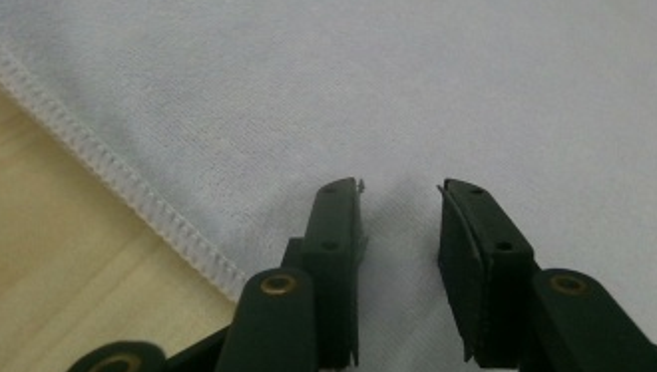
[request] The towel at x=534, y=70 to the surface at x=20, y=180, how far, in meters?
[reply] around 0.172 m
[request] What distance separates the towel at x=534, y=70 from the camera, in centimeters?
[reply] around 16.5 cm
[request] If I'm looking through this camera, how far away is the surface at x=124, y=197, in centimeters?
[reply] around 11.2 cm
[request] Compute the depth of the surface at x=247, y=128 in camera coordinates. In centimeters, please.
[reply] around 11.7 cm
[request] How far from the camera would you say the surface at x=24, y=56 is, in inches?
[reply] around 4.2 in
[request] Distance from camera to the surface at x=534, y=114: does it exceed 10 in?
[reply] no
